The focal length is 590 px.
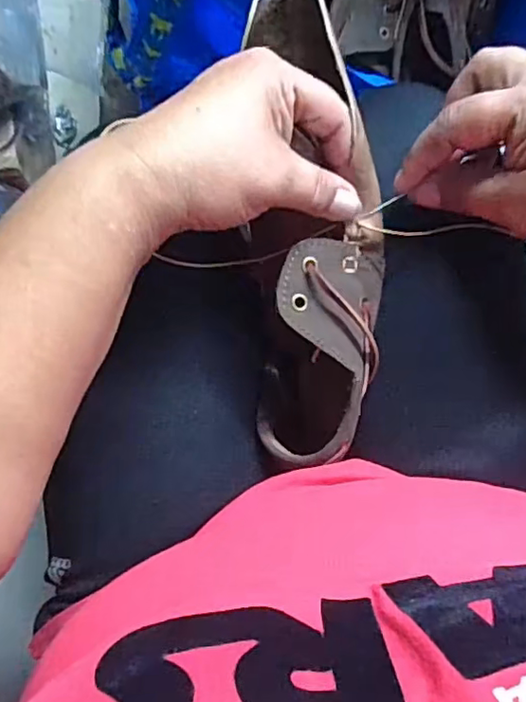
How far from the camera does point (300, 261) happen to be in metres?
0.31

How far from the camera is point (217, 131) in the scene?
25.9 centimetres

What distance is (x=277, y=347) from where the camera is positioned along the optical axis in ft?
1.25

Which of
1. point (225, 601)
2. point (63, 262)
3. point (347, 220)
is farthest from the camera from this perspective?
point (347, 220)

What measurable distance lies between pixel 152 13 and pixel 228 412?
0.31 metres

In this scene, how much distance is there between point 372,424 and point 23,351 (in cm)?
19.4

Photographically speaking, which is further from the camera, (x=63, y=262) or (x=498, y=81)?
(x=498, y=81)

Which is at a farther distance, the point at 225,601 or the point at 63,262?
the point at 63,262

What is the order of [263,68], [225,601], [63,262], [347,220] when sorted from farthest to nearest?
[347,220] > [263,68] > [63,262] > [225,601]

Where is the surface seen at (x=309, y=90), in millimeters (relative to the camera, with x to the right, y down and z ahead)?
(22, -113, 281)

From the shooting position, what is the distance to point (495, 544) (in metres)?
0.22

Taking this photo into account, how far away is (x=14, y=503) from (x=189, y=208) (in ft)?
0.46

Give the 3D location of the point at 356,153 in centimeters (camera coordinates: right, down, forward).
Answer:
(4.7, -9.4, 30.2)

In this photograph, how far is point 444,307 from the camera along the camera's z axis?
330 millimetres

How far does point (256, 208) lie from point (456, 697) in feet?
0.69

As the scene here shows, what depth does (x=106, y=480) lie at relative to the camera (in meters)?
0.35

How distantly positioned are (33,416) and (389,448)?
0.638 feet

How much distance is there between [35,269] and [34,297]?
0.034ft

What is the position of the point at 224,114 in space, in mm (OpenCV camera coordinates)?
(-15, -95, 261)

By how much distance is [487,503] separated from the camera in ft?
0.88

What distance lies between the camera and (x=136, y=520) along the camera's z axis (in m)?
0.34

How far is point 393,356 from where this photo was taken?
0.34m

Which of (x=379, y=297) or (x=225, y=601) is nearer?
(x=225, y=601)
